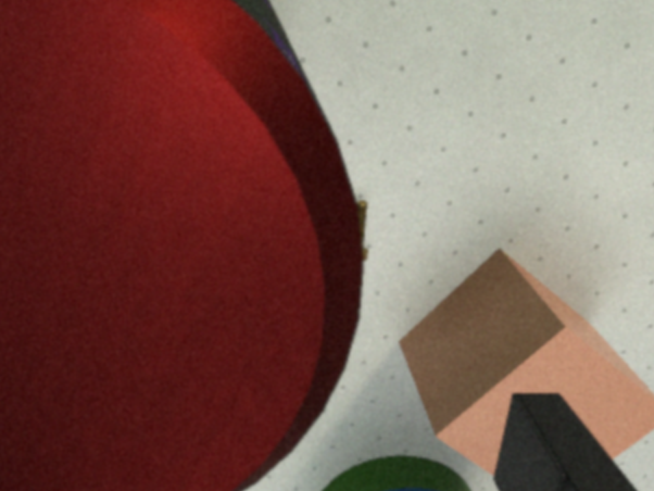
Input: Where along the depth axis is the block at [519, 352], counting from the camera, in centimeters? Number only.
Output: 16.3
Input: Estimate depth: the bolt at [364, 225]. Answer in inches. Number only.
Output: 7.2
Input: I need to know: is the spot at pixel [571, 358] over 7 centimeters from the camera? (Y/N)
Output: Y.
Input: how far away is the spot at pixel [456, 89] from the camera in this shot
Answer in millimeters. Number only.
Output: 172
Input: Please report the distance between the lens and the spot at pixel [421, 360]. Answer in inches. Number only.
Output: 7.5
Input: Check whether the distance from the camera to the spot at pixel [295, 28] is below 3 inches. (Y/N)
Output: N.
